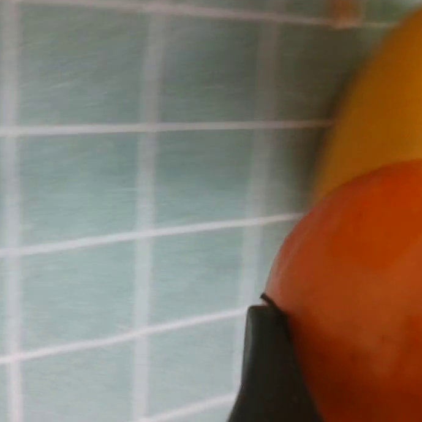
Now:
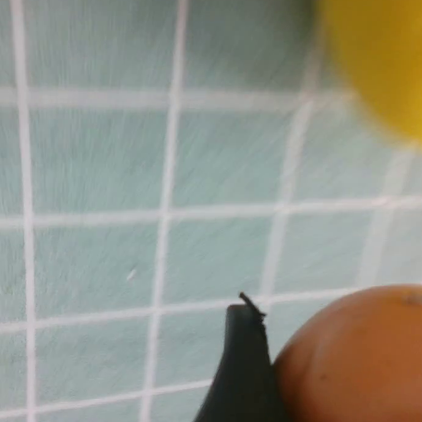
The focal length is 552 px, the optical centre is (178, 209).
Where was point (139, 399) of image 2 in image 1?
out of view
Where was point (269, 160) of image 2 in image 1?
hidden
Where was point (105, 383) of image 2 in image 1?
out of view
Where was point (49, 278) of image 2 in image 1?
hidden
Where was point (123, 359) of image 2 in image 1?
hidden
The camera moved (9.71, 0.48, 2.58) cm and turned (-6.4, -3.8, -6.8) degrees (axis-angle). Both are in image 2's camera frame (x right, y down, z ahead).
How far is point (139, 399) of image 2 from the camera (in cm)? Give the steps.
Same point in image 1: out of view, so can't triangulate
Depth ~ 25.8 cm
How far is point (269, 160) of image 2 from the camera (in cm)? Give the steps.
Same point in image 1: hidden, so can't triangulate
Depth ~ 23.2 cm
